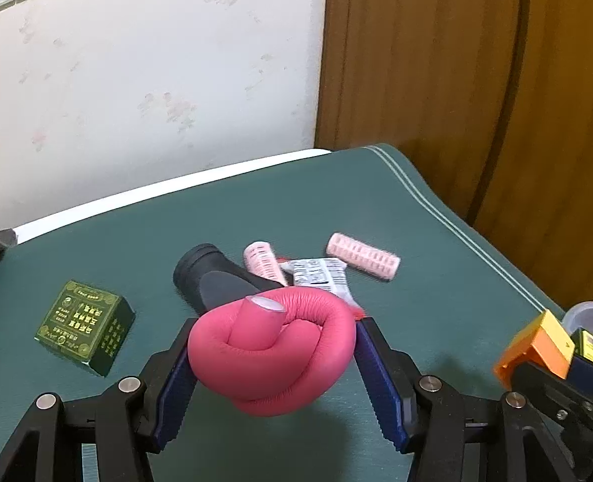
**Question:** Please tell me the depth of the knot at (271, 357) as seen from the camera. A rough figure will do.
**Answer:** Roughly 4 inches.

**Question:** What is the depth value of the green mat at (380, 202)? A rough figure will do.
**Answer:** Roughly 15 inches.

**Question:** Estimate the true distance between the green box at (86, 327) and the spot at pixel (224, 32). A rough figure will do.
**Answer:** Roughly 20 inches.

**Question:** Of the green box at (86, 327) and the spot at pixel (387, 126), is the latter farther from the camera?
**Answer:** Yes.

**Question:** Is the spot at pixel (224, 32) or the spot at pixel (392, 359) the nearer one?
**Answer:** The spot at pixel (392, 359).

**Question:** How far off is the spot at pixel (107, 2) from whoever took this picture? A rough figure will do.
**Answer:** Roughly 12 inches.

